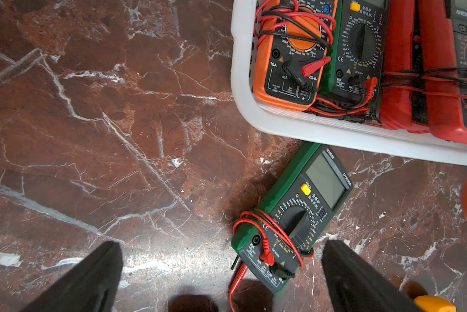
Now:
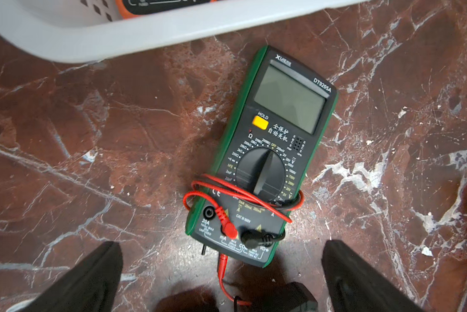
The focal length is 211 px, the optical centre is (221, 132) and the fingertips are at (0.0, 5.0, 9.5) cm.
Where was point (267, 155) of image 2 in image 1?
[303, 214]
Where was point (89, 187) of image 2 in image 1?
[166, 185]
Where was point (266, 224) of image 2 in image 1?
[287, 262]
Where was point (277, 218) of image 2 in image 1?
[295, 261]
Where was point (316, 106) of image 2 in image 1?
[339, 192]
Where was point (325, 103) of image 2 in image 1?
[344, 191]
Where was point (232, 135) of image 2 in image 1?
[286, 190]
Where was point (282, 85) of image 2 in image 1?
[324, 169]
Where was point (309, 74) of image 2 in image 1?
[341, 168]
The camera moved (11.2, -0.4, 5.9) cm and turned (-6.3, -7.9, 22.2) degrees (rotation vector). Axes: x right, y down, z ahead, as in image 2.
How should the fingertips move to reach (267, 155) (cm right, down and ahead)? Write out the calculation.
Match in image 1: (303, 214)
Lens distortion: small
With the camera's turn undone = (303, 214) rotated by (6.3, 7.9, -22.2) degrees = (357, 150)
Shift in x = 357 - 267 = 90 px
Pixels from centre = 357 - 221 = 136 px
Depth = (focal length * move right - pixels from centre * move ahead) / shift = (211 * 11.2 - 136 * 5.9) / 90 = (2363.2 - 802.4) / 90 = 1560.8 / 90 = 17.3 cm
Right of the camera = (x - centre x) * depth / focal length = (267 - 221) * 17.3 / 211 = 3.8 cm
Down from the camera = (y - centre y) * depth / focal length = (155 - 132) * 17.3 / 211 = 1.9 cm
Offset = (right, down, depth) - fingertips = (3.8, 1.9, 17.3) - (0.0, 5.0, 9.5) = (3.8, -3.1, 7.8) cm
Would the fingertips close on that exact spot? no
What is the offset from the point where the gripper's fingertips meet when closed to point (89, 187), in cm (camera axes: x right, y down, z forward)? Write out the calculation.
Match in image 1: (166, 185)
Lens distortion: small
With the camera's turn undone = (166, 185) rotated by (6.3, 7.9, -22.2) degrees = (215, 171)
Shift in x = 215 - 89 = 126 px
Pixels from centre = 215 - 221 = -6 px
Depth = (focal length * move right - pixels from centre * move ahead) / shift = (211 * 11.2 - (-6) * 5.9) / 126 = (2363.2 - (-35.4)) / 126 = 2398.6 / 126 = 19.0 cm
Right of the camera: about -11.9 cm
Down from the camera: about 4.7 cm
Offset = (right, down, depth) - fingertips = (-11.9, 4.7, 19.0) - (0.0, 5.0, 9.5) = (-11.9, -0.3, 9.5) cm
Would the fingertips close on that exact spot? no
